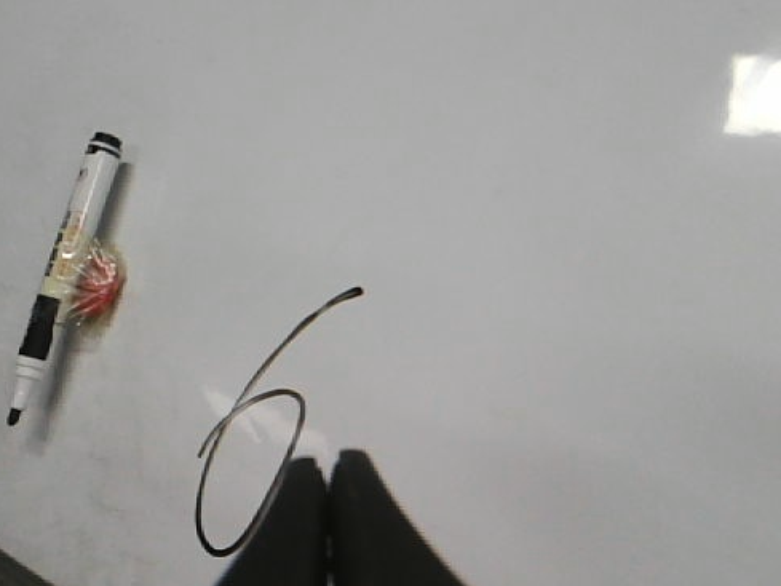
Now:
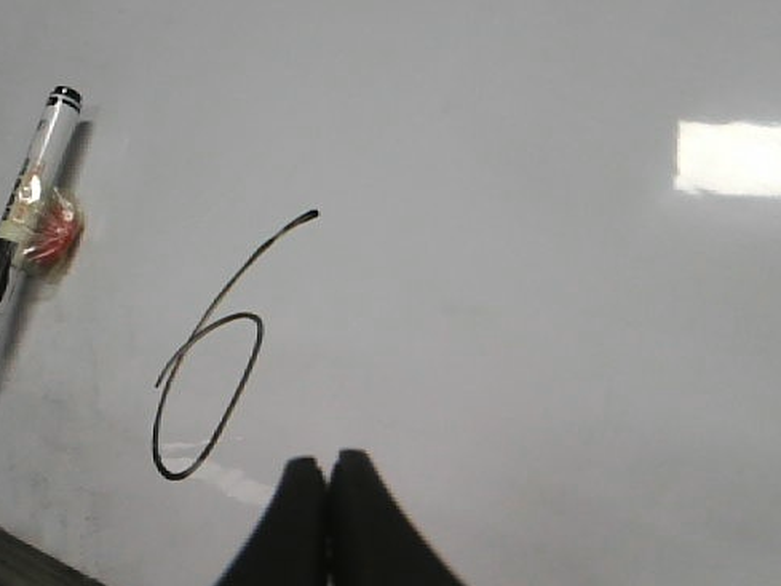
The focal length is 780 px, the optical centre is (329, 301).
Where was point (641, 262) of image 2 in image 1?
[698, 384]
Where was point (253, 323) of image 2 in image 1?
[294, 401]
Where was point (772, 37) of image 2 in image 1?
out of view
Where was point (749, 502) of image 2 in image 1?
out of view
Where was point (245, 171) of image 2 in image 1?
[286, 236]
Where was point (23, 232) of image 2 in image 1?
[65, 289]
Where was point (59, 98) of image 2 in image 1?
[99, 146]
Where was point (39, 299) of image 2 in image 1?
[82, 350]
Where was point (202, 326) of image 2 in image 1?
[243, 399]
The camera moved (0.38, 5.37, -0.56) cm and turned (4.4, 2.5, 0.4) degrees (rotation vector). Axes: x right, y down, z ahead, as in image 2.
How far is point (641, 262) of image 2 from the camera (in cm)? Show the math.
Same point in image 1: (698, 384)
Lens distortion: small
With the camera's turn undone = (698, 384) rotated by (-4.4, -2.5, -0.4) degrees = (662, 441)
Disparity in y = 441 - 262 = 179 px
Pixels from centre = 441 - 301 = 140 px
Depth = (focal length * move down - pixels from centre * move ahead) / disparity = (780 * 5.37 - 140 * (-0.56)) / 179 = (4188.6 - (-78.4)) / 179 = 4267 / 179 = 23.8 cm
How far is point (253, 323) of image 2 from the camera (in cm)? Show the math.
Same point in image 1: (294, 401)
Lens distortion: small
With the camera's turn undone = (294, 401) rotated by (-4.4, -2.5, -0.4) degrees = (260, 463)
Disparity in y = 463 - 323 = 140 px
Pixels from centre = 463 - 301 = 162 px
Depth = (focal length * move down - pixels from centre * move ahead) / disparity = (780 * 5.37 - 162 * (-0.56)) / 140 = (4188.6 - (-90.72)) / 140 = 4279.32 / 140 = 30.6 cm
